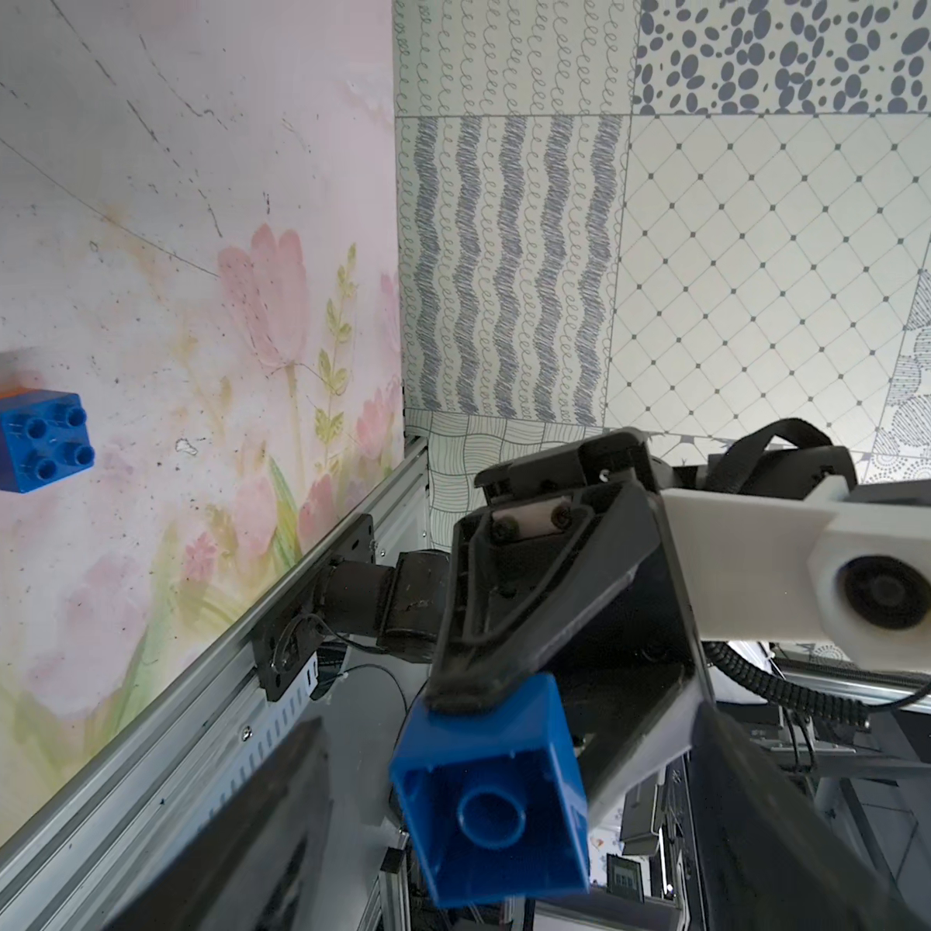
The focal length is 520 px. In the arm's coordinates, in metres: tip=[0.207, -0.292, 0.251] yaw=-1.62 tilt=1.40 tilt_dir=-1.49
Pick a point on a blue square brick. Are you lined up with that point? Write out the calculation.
Blue square brick: at (29, 434)
Going straight down, the gripper lands at: (513, 748)
Error right in the picture ≈ 0.088 m, after correcting for the viewing angle (in raw pixels, the point is left of the landing spot)
Error up in the picture ≈ 0.018 m
Picture right, in the arm's axes = (cos(yaw), sin(yaw)) = (cos(-1.62), sin(-1.62)) = (-0.049, -0.999)
Picture up, in the arm's axes = (-sin(yaw), cos(yaw)) = (0.999, -0.049)
Move = error right × picture right + error up × picture up = 0.088 × (-0.049, -0.999) + 0.018 × (0.999, -0.049) = (0.014, -0.089) m
New position = tip + move = (0.207, -0.292) + (0.014, -0.089) = (0.221, -0.381) m
Distance to move = √(0.014² + (-0.089)²) = 0.090 m
Lined up (within 0.02 m)? 0.090 ≥ 0.02, so no
